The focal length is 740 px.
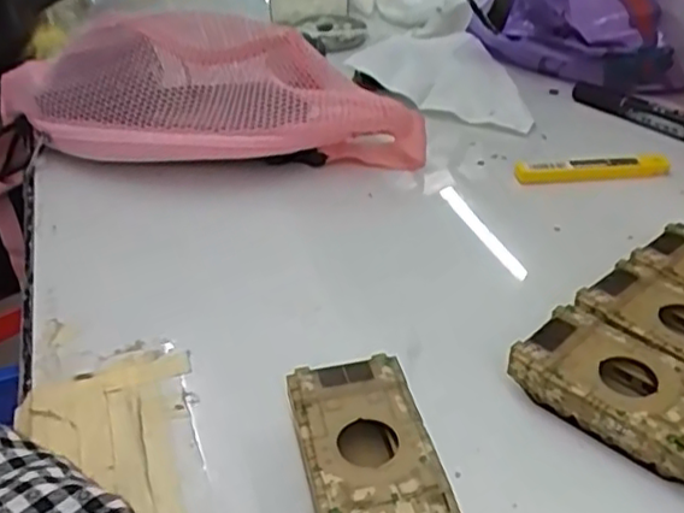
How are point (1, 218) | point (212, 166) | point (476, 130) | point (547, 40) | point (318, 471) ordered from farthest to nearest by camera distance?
point (1, 218), point (547, 40), point (476, 130), point (212, 166), point (318, 471)

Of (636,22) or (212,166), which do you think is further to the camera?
(636,22)

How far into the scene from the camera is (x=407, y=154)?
51.4cm

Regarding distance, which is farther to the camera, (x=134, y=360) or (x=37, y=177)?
(x=37, y=177)

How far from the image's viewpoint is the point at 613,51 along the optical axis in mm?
587

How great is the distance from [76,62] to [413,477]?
374 millimetres

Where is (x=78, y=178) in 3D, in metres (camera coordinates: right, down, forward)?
(-0.184, -0.054, 0.515)

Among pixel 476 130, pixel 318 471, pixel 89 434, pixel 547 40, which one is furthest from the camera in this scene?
pixel 547 40

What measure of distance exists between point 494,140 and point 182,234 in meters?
0.238

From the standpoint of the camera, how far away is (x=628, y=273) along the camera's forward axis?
14.96 inches

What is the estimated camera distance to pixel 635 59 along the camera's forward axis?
1.910ft

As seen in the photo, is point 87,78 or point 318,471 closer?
point 318,471

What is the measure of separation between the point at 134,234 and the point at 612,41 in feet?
1.294

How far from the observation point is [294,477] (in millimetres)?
300

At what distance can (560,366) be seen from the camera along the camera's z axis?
1.068 feet

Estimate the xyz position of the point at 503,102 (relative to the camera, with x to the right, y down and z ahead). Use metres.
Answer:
(0.128, -0.121, 0.585)

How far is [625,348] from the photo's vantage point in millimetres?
337

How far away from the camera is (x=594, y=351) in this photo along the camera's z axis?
33.5 centimetres

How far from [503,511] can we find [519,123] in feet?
1.117

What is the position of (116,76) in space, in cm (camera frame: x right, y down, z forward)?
(-15.2, -12.1, 49.6)

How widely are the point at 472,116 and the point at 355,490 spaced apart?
1.190ft

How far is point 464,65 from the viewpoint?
613 mm

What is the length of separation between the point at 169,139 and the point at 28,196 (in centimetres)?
11.7
